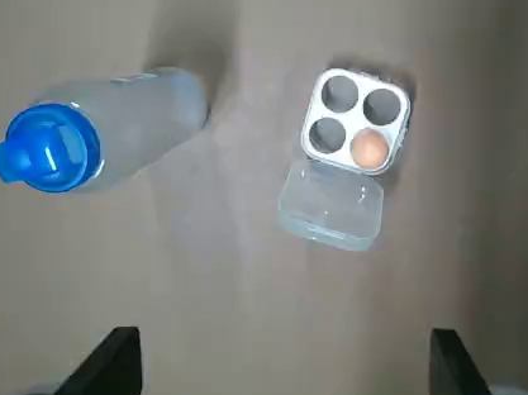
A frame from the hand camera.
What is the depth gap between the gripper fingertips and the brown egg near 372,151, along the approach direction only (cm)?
36.6 centimetres
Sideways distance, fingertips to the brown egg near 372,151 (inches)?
2.5 inches to the right
